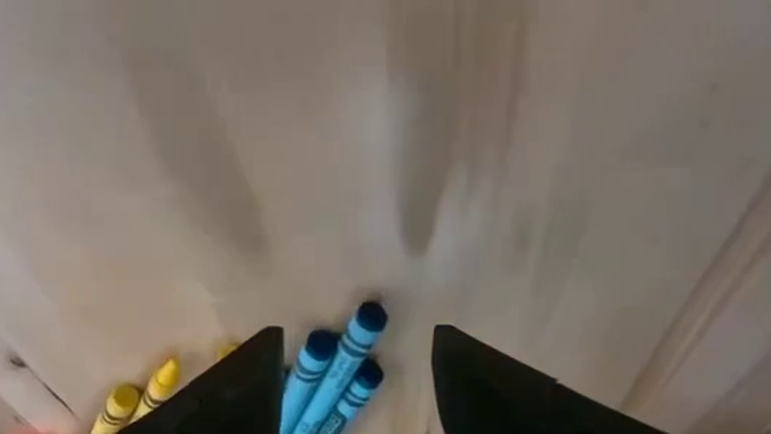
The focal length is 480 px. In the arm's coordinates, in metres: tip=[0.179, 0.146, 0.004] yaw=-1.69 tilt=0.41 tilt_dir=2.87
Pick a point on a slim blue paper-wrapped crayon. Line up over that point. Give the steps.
Slim blue paper-wrapped crayon: pixel (317, 352)
Where the gripper would land: (362, 308)
Offset right in the image ~ -0.011 m
Offset up in the image ~ -0.016 m
Image right, in the arm's axes = (cos(yaw), sin(yaw)) = (cos(-1.69), sin(-1.69)) = (-0.119, -0.993)
Image up, in the arm's axes = (-sin(yaw), cos(yaw)) = (0.993, -0.119)
Move = offset right * image right + offset up * image up = -0.011 * (-0.119, -0.993) + (-0.016) * (0.993, -0.119) = (-0.015, 0.013) m
New position = tip + move = (0.179, 0.146) + (-0.015, 0.013) = (0.164, 0.159) m
Length of the move = sqrt((-0.015)**2 + 0.013**2) = 0.01985 m
Already lined up (within 0.02 m)? 0.01985 < 0.02, so yes
